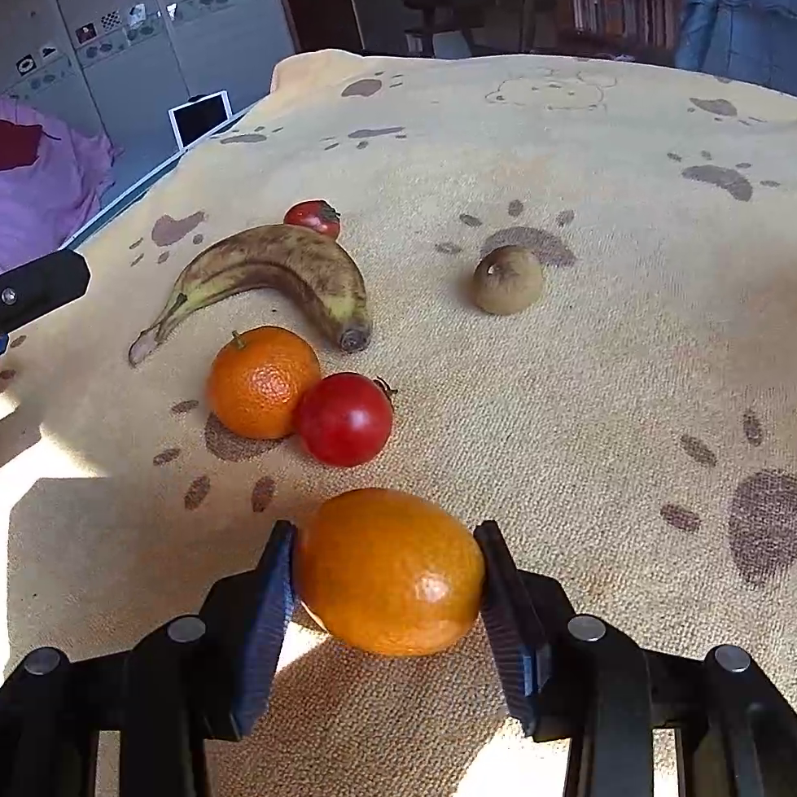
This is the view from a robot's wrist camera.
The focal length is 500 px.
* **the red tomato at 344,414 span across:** 3.0 cm
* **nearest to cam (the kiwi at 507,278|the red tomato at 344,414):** the red tomato
